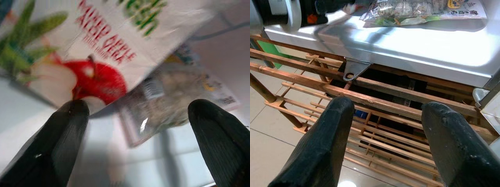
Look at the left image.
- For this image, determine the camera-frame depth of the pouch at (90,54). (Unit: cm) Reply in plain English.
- The z-distance from the camera to the pouch at (90,54) is 8.7 cm.
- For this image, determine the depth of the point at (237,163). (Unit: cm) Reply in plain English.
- The z-distance from the camera to the point at (237,163) is 6.0 cm.
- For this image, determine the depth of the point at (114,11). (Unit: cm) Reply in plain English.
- The z-distance from the camera to the point at (114,11) is 8.0 cm.
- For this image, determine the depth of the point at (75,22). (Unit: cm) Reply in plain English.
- The z-distance from the camera to the point at (75,22) is 8.4 cm.
